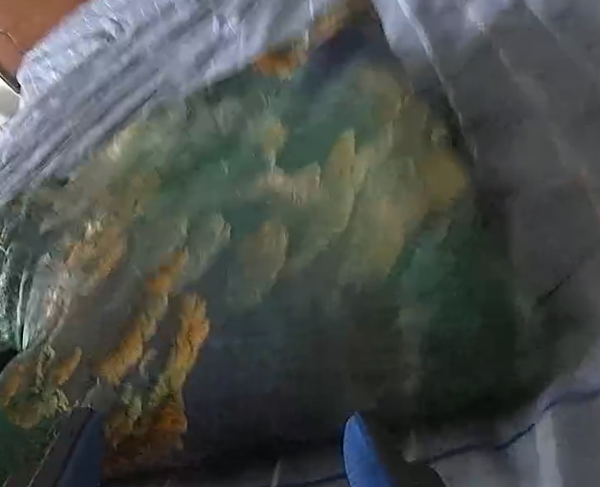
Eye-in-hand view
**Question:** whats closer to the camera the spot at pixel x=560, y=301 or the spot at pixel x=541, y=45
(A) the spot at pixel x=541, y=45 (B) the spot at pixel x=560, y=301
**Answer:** B

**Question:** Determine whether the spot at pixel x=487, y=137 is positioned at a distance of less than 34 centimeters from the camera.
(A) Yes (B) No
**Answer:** A

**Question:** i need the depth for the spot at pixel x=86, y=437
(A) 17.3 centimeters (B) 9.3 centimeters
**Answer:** B

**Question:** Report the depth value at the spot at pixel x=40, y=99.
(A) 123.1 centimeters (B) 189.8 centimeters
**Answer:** A

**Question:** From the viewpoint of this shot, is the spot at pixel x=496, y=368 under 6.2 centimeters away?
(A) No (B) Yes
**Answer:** A

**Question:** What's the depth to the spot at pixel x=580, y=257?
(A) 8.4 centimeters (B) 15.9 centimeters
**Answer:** B

